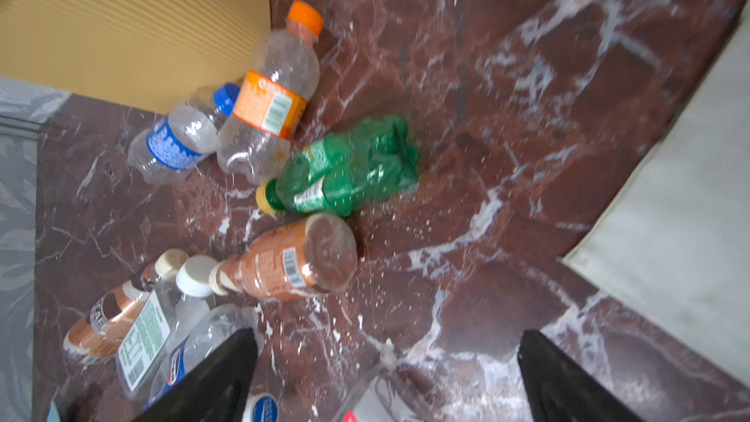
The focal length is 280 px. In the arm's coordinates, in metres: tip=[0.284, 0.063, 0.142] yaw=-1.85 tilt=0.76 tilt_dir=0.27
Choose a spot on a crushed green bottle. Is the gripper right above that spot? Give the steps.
Crushed green bottle: pixel (357, 165)
Going straight down, the gripper lands at: (456, 280)
Gap right in the picture ~ -0.057 m
Gap up in the picture ~ 0.078 m
Picture right, in the arm's axes = (cos(yaw), sin(yaw)) = (cos(-1.85), sin(-1.85)) = (-0.276, -0.961)
Picture up, in the arm's axes = (-sin(yaw), cos(yaw)) = (0.961, -0.276)
Move = gap right * picture right + gap up * picture up = -0.057 * (-0.276, -0.961) + 0.078 * (0.961, -0.276) = (0.091, 0.033) m
Goal = tip + move = (0.284, 0.063) + (0.091, 0.033) = (0.375, 0.096) m
Distance to move = sqrt(0.091**2 + 0.033**2) = 0.097 m
Lined up (within 0.02 m)? 0.097 >= 0.02, so no
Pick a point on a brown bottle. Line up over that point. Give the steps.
Brown bottle: pixel (299, 261)
Going straight down, the gripper lands at: (456, 280)
Gap right in the picture ~ -0.093 m
Gap up in the picture ~ 0.016 m
Picture right, in the arm's axes = (cos(yaw), sin(yaw)) = (cos(-1.85), sin(-1.85)) = (-0.276, -0.961)
Picture up, in the arm's axes = (-sin(yaw), cos(yaw)) = (0.961, -0.276)
Move = gap right * picture right + gap up * picture up = -0.093 * (-0.276, -0.961) + 0.016 * (0.961, -0.276) = (0.041, 0.085) m
Goal = tip + move = (0.284, 0.063) + (0.041, 0.085) = (0.325, 0.148) m
Distance to move = sqrt(0.041**2 + 0.085**2) = 0.094 m
Already lined up (within 0.02 m)? 0.094 >= 0.02, so no
